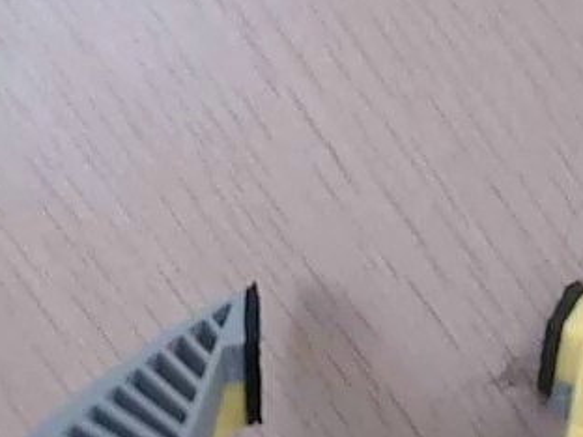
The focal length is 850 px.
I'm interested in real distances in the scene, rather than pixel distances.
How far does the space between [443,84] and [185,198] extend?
0.042 metres

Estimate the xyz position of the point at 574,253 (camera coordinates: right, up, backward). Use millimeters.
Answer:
(40, -5, -120)

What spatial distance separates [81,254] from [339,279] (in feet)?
0.132

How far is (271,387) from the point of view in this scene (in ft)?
0.430

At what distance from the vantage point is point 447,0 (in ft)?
0.382

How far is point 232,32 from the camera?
12.2 cm

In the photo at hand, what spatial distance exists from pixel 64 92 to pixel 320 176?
0.041 m

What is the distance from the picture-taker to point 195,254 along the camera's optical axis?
129 mm

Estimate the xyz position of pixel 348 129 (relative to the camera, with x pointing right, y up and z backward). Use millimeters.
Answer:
(8, 13, -122)

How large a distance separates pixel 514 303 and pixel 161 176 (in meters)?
0.055

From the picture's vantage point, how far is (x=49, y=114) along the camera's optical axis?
12.9 cm

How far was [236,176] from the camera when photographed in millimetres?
126

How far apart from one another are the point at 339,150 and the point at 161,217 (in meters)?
0.029

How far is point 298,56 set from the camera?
0.121m

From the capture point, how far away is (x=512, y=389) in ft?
0.410

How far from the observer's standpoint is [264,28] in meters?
0.121

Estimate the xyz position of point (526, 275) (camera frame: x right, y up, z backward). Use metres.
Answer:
(0.034, -0.008, -0.122)

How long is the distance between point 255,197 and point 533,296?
43mm
